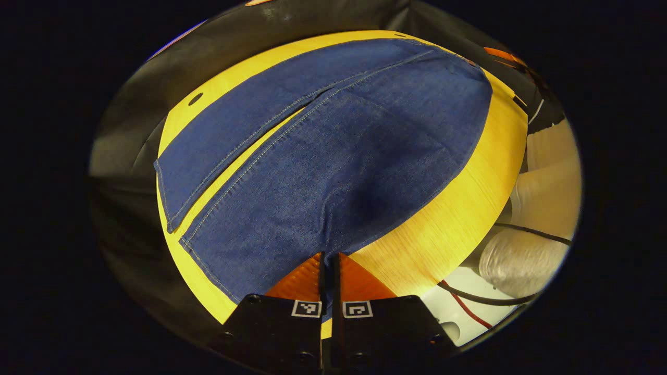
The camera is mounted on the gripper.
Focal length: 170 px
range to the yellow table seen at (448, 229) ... 128 mm
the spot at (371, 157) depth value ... 149 mm
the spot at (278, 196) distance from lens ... 148 mm
